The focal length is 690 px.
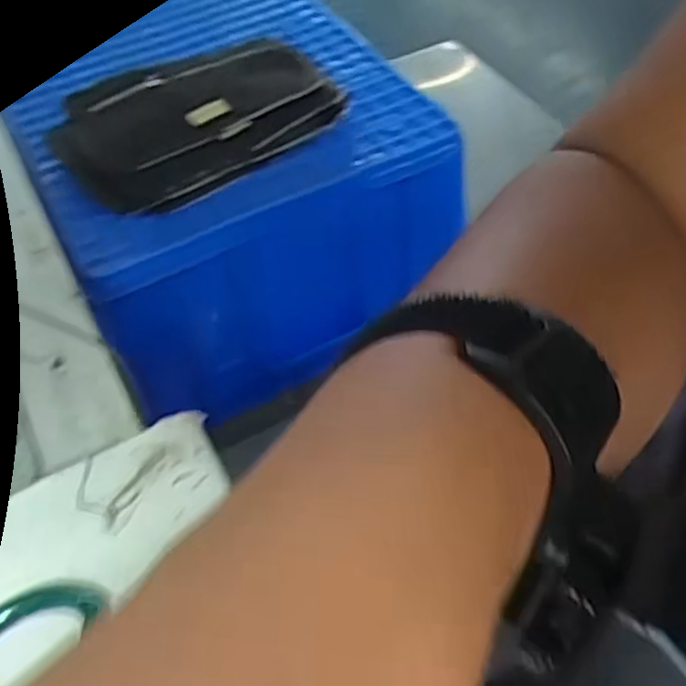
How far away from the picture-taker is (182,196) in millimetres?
513

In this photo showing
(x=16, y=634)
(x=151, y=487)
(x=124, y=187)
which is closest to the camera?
(x=16, y=634)

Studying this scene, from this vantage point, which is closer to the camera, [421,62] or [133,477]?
[133,477]

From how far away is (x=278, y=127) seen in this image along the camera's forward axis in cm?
52.5

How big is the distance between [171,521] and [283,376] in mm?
356

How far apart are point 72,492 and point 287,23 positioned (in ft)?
1.739

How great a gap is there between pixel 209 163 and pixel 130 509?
298 mm

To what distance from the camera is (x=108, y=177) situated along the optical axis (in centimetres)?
50.8

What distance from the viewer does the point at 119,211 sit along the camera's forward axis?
0.516 metres

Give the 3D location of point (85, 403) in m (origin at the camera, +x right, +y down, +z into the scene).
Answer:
(-0.132, 0.031, 0.352)

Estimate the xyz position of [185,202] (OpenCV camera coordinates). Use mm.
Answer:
(-118, -105, 514)

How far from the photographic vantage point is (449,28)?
211.6cm

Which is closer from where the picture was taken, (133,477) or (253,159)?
(133,477)

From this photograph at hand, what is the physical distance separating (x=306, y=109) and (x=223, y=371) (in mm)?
237

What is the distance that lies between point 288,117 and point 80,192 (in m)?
0.166

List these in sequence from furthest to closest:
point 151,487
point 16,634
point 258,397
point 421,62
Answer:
point 421,62, point 258,397, point 151,487, point 16,634

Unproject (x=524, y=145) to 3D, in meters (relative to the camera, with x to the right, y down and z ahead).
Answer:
(0.268, -0.293, 1.018)

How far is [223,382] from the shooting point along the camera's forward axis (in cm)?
62.3

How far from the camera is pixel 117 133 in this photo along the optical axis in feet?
1.680

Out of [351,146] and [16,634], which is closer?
[16,634]

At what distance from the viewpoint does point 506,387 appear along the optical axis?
0.431 ft

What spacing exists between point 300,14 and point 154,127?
0.794ft

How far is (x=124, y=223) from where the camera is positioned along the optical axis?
20.43 inches
